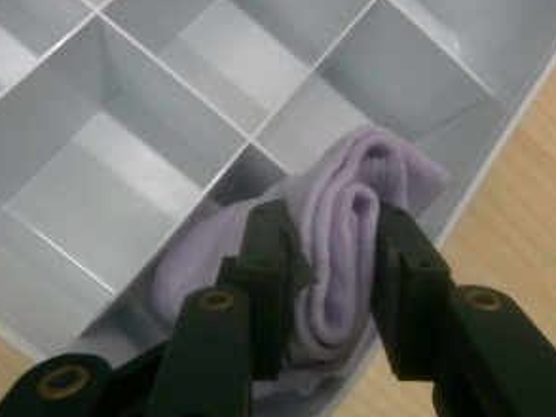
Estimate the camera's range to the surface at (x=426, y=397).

approximately 7.4 inches

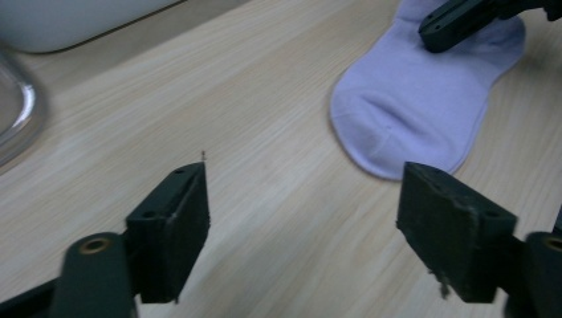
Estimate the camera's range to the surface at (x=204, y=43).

approximately 7.7 inches

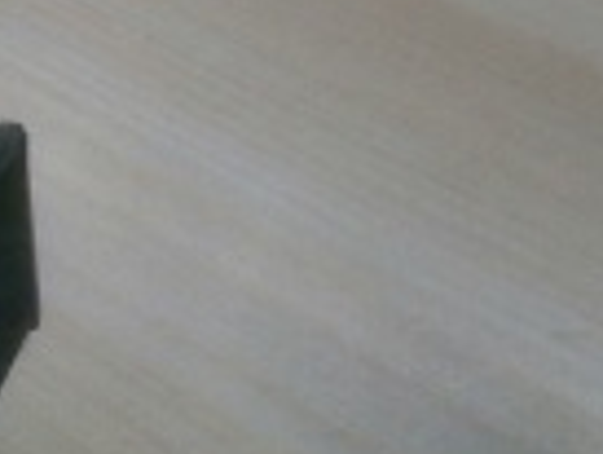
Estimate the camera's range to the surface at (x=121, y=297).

approximately 5.8 inches

